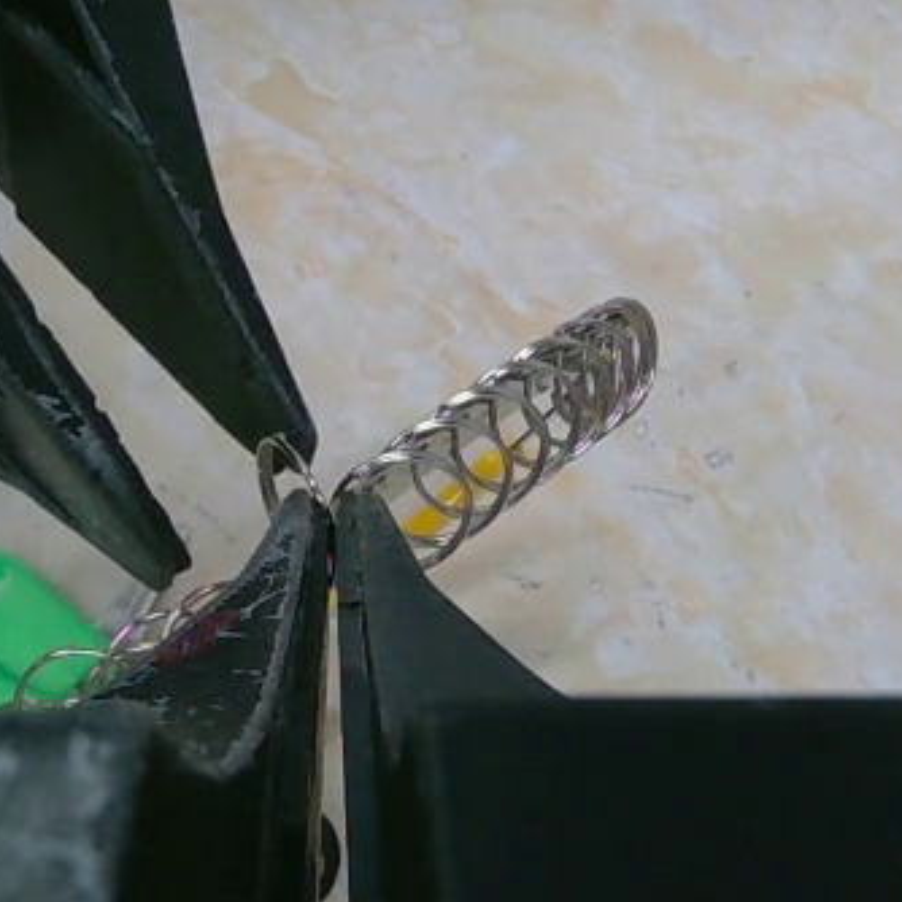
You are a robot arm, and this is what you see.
fingertips to the long coiled silver spring at (506, 433) along approach axis	2.4cm
lateral correction for the long coiled silver spring at (506, 433)	right
